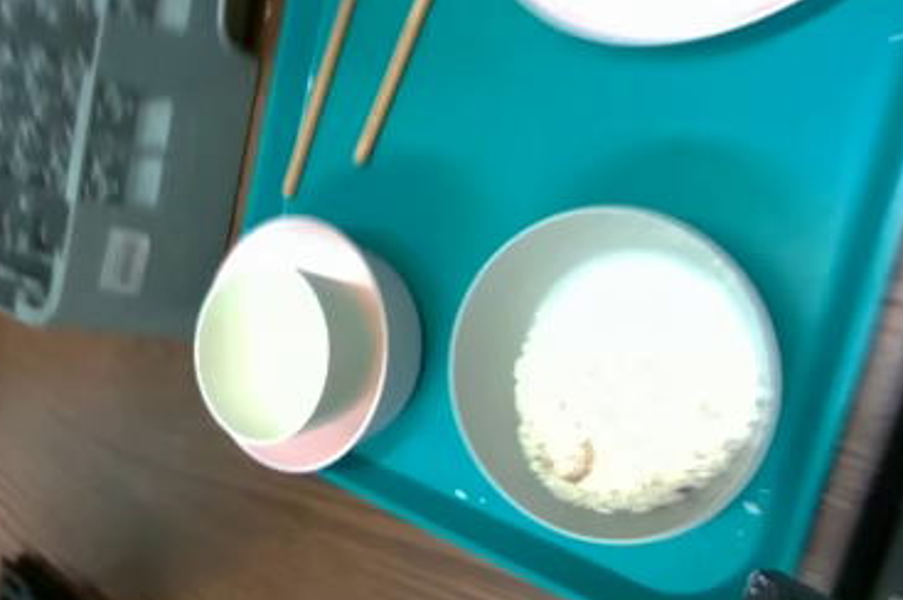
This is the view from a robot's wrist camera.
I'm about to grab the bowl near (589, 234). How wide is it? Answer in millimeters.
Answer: Roughly 119 mm.
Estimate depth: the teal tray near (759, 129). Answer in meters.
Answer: Roughly 0.297 m.
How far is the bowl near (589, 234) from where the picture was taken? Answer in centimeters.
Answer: Roughly 30.4 cm.
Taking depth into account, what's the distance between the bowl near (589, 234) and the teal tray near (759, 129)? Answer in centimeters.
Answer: Roughly 7.3 cm.
